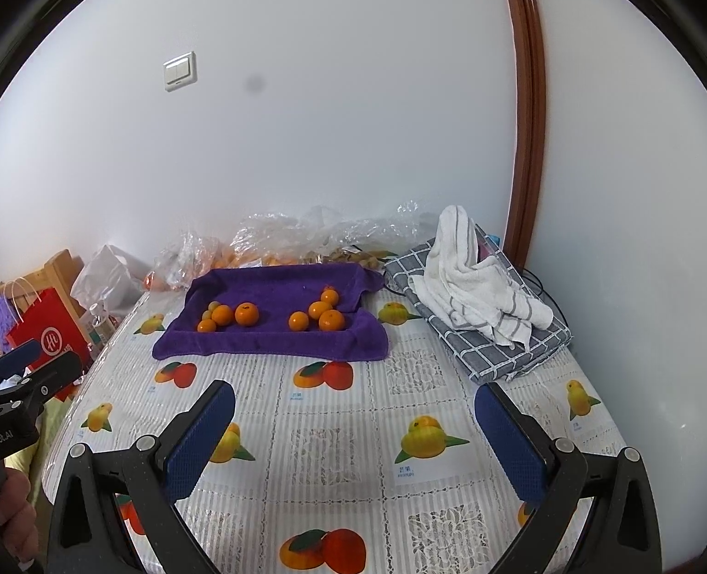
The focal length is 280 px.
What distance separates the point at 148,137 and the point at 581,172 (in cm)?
98.1

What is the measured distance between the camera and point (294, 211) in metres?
0.64

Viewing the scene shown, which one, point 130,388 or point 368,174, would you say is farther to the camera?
point 368,174

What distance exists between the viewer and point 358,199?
24.74 inches

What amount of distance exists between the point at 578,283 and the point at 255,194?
2.405 feet

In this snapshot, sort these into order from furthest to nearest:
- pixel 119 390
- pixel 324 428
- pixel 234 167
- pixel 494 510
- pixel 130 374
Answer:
pixel 234 167 → pixel 130 374 → pixel 119 390 → pixel 324 428 → pixel 494 510

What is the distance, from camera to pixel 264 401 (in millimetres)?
341

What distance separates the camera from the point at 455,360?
1.257 ft

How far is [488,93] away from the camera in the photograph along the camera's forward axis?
480 millimetres

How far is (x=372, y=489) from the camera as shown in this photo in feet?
0.78

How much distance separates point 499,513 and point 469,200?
0.63 m

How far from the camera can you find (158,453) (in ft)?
0.19

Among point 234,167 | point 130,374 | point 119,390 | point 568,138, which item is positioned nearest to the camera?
point 119,390

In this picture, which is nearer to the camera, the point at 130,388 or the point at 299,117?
the point at 130,388

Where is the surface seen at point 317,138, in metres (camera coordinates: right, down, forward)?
(-0.078, -0.322, 0.551)

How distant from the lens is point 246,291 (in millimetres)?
554

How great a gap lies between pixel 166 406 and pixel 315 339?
25.2 centimetres

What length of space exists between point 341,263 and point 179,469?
0.52 m

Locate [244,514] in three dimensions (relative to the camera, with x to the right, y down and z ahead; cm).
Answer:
(-11.5, 23.4, 20.7)

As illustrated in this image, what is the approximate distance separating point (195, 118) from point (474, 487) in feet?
2.72

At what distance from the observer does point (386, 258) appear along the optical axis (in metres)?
0.66

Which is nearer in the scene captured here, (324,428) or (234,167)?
(324,428)

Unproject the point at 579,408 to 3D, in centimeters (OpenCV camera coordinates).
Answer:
(31.6, 16.5, 27.5)
